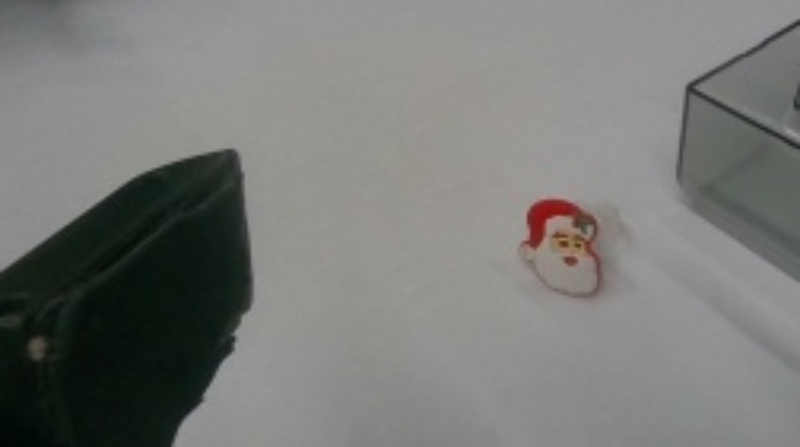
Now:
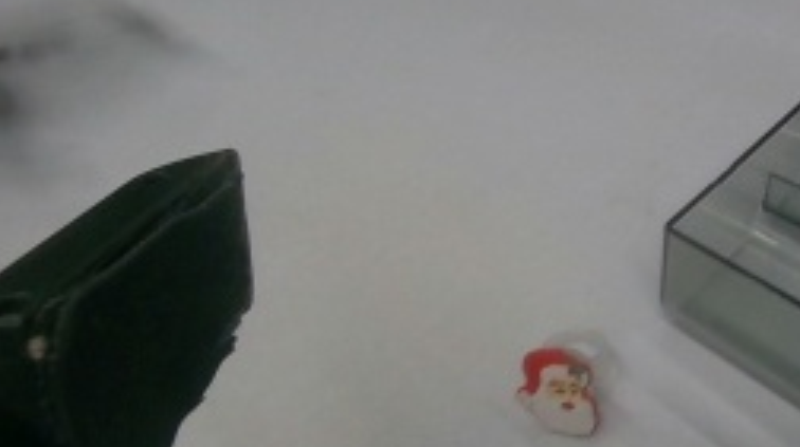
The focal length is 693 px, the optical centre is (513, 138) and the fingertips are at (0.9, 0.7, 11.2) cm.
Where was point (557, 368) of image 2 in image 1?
[562, 219]
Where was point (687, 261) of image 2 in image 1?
[709, 125]
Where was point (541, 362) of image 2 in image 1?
[546, 213]
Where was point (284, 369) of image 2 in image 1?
[291, 218]
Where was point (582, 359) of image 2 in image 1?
[588, 211]
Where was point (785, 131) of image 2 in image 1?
out of view
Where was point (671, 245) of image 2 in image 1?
[692, 106]
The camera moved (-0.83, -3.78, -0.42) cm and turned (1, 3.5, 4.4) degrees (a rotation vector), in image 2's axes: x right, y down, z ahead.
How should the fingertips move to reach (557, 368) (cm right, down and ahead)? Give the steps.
Match in image 1: (562, 219)
Lens distortion: small
Corrected for the turn = (562, 219) rotated by (-1, -3.5, -4.4) degrees = (526, 229)
Disparity in y = 229 - 368 = -139 px
Pixels from centre = 229 - 138 = 91 px
Depth = (focal length · move down - pixels from centre · move ahead) / disparity = (693 · (-3.78) - 91 · (-0.42)) / (-139) = (-2619.54 - (-38.22)) / (-139) = -2581.32 / (-139) = 18.6 cm
Right of the camera = (x - centre x) · depth / focal length = (557 - 513) · 18.6 / 693 = 1.2 cm
Down from the camera = (y - centre y) · depth / focal length = (368 - 138) · 18.6 / 693 = 6.2 cm
From the fingertips = (right, down, depth) - fingertips = (1.2, 6.2, 18.6) - (0.9, 0.7, 11.2) = (0.3, 5.5, 7.4) cm
Would closing now pinch that exact spot? no
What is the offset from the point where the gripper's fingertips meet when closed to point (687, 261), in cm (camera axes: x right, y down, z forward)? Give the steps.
Match in image 1: (709, 125)
Lens distortion: small
Corrected for the turn = (709, 125) rotated by (-1, -3.5, -4.4) degrees = (663, 124)
Disparity in y = 124 - 261 = -137 px
Pixels from centre = 124 - 138 = -14 px
Depth = (focal length · move down - pixels from centre · move ahead) / disparity = (693 · (-3.78) - (-14) · (-0.42)) / (-137) = (-2619.54 - 5.88) / (-137) = -2625.42 / (-137) = 19.2 cm
Right of the camera = (x - centre x) · depth / focal length = (687 - 513) · 19.2 / 693 = 4.8 cm
Down from the camera = (y - centre y) · depth / focal length = (261 - 138) · 19.2 / 693 = 3.4 cm
From the fingertips = (right, down, depth) - fingertips = (4.8, 3.4, 19.2) - (0.9, 0.7, 11.2) = (3.9, 2.7, 8.0) cm
Would closing now pinch that exact spot? no
